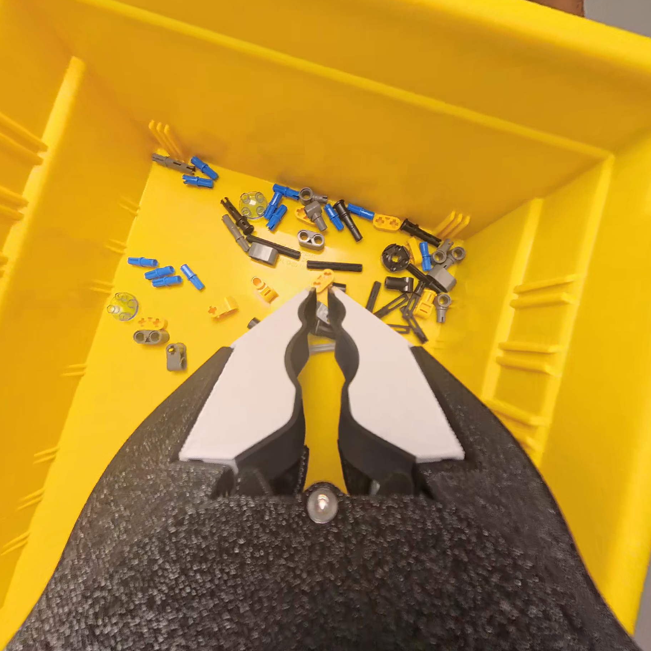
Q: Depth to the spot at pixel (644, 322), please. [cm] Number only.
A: 7.0
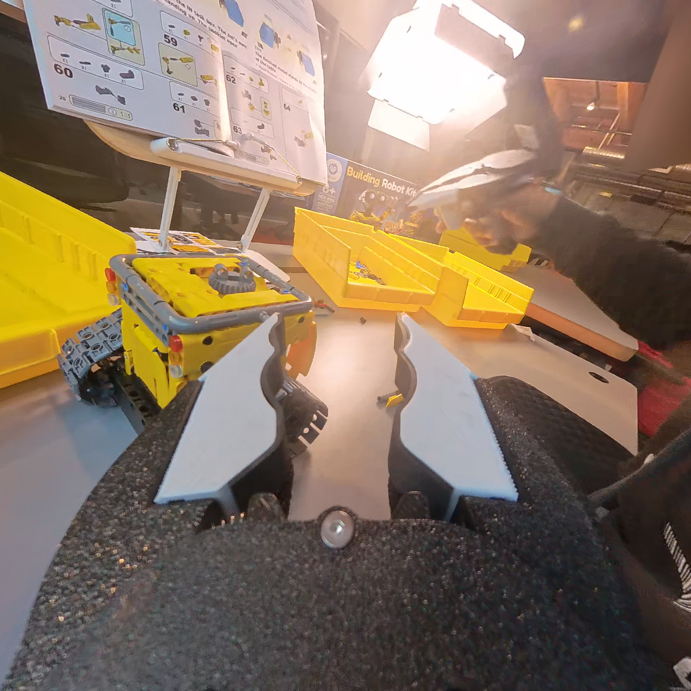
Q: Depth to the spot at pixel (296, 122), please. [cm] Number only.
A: 46.7
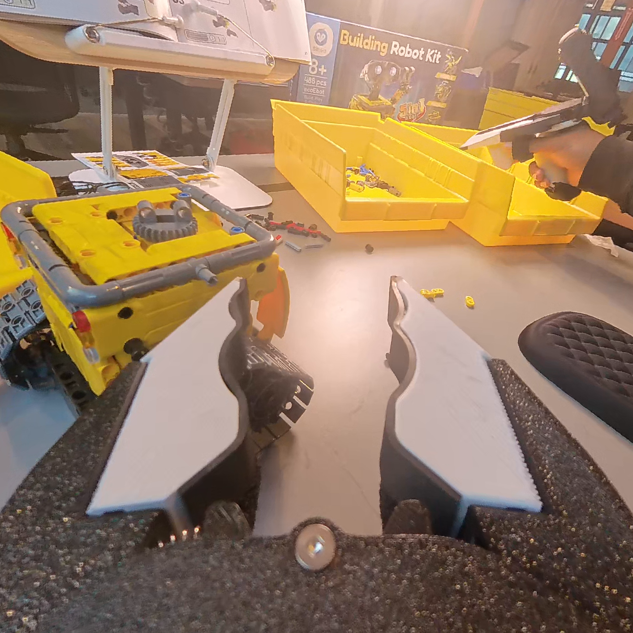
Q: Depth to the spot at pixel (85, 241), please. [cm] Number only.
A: 15.0
